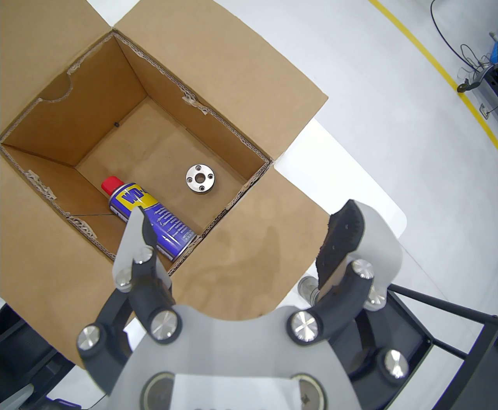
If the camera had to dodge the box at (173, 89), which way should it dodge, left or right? Right.
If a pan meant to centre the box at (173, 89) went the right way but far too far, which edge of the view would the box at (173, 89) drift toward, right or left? Right.
